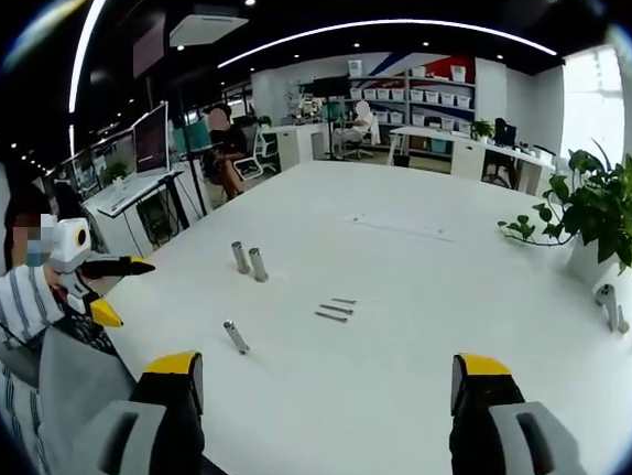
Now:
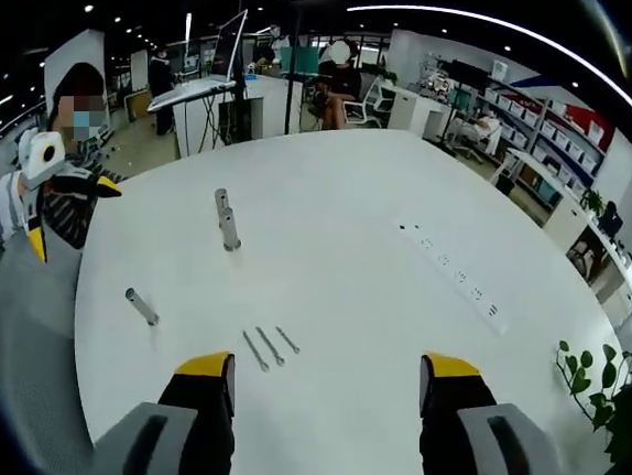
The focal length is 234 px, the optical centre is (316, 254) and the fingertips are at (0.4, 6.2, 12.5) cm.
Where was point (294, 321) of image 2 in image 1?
[338, 290]
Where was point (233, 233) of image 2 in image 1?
[261, 266]
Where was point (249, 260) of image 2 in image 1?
[280, 279]
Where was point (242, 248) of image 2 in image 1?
[269, 275]
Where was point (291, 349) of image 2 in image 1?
[350, 303]
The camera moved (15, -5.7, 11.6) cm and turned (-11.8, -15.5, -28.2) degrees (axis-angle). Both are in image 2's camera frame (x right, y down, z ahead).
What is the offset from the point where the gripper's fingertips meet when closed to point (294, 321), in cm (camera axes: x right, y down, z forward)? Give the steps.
Match in image 1: (338, 290)
Lens distortion: small
Without the rotation = (338, 290) rotated by (11.8, 15.5, 28.2) degrees = (393, 266)
Shift in x = 393 − 294 = 99 px
Pixels from centre = 393 − 316 = 77 px
Depth = (focal length × move right − pixels from centre × move ahead) ÷ shift = (234 × 15 − 77 × 11.6) ÷ 99 = (3510 − 893.2) ÷ 99 = 2616.8 ÷ 99 = 26.4 cm
Right of the camera ≈ -2.5 cm
Down from the camera ≈ 7.8 cm
Offset = (right, down, depth) − fingertips = (-2.5, 7.8, 26.4) − (0.4, 6.2, 12.5) = (-2.9, 1.6, 13.9) cm
Is that point where the fingertips would close? no
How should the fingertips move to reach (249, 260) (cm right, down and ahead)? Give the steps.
Match in image 1: (280, 279)
Lens distortion: small
Without the rotation = (280, 279) rotated by (11.8, 15.5, 28.2) degrees = (346, 228)
Shift in x = 346 − 249 = 97 px
Pixels from centre = 346 − 316 = 30 px
Depth = (focal length × move right − pixels from centre × move ahead) ÷ shift = (234 × 15 − 30 × 11.6) ÷ 97 = (3510 − 348) ÷ 97 = 3162 ÷ 97 = 32.6 cm
Right of the camera ≈ -9.6 cm
Down from the camera ≈ 0.9 cm
Offset = (right, down, depth) − fingertips = (-9.6, 0.9, 32.6) − (0.4, 6.2, 12.5) = (-10.0, -5.3, 20.1) cm
Is that point where the fingertips would close? no
